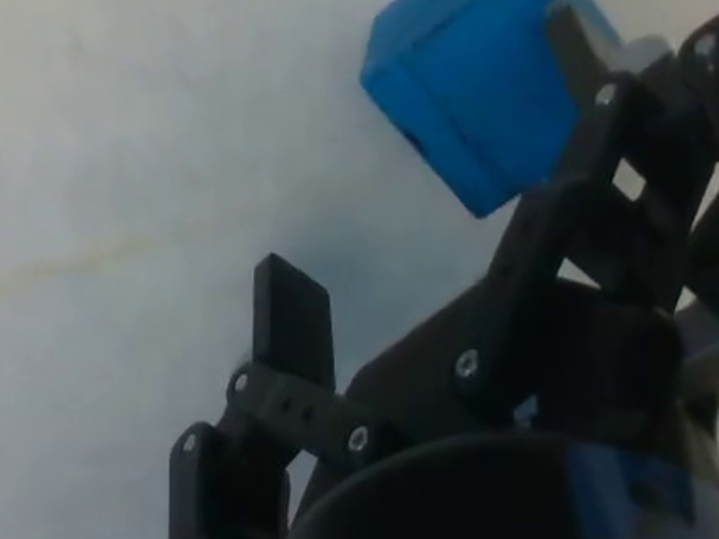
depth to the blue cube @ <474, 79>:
24.5 cm
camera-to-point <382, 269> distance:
34.1 cm
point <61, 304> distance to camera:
36.3 cm
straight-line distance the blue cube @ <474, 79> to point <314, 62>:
7.2 cm
